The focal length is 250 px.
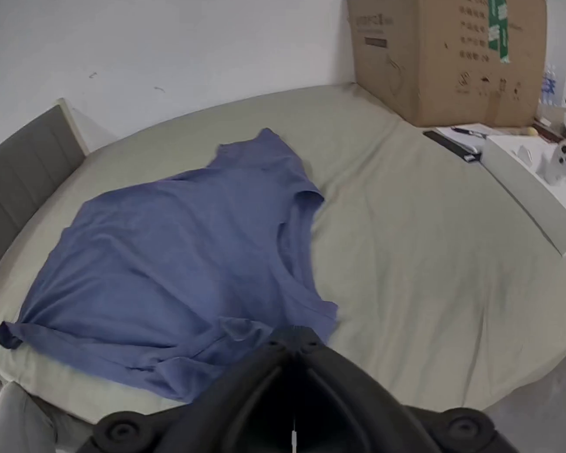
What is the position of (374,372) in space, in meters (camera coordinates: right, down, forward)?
(0.089, 0.144, 0.206)

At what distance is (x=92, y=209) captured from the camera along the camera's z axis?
0.527 m

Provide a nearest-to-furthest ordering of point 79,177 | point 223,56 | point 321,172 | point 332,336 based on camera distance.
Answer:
point 332,336, point 321,172, point 79,177, point 223,56

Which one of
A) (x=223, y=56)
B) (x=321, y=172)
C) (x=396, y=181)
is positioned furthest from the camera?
(x=223, y=56)

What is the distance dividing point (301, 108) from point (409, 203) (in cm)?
56.7

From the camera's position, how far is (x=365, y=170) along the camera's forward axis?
0.442 m

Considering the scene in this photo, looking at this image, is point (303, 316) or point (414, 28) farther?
point (414, 28)

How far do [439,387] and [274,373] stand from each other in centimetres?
21.2

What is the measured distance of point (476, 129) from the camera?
495mm

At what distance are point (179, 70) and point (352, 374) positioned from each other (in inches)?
49.42

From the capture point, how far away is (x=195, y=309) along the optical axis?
0.276m

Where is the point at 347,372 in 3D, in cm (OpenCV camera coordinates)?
(2.0, 4.7, 6.9)

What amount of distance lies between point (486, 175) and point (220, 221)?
0.515 meters

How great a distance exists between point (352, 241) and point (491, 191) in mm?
304

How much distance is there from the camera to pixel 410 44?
0.465m

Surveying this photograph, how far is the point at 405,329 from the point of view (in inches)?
9.02

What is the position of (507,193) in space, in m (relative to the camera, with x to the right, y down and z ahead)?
(0.419, -0.062, 0.336)

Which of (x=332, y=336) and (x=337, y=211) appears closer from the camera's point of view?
(x=332, y=336)

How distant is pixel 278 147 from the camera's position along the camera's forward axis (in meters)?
0.531

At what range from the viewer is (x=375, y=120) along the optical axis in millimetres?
616

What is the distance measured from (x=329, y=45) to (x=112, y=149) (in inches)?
43.78

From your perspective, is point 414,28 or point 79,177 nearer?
point 414,28

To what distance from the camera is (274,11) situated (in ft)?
2.588
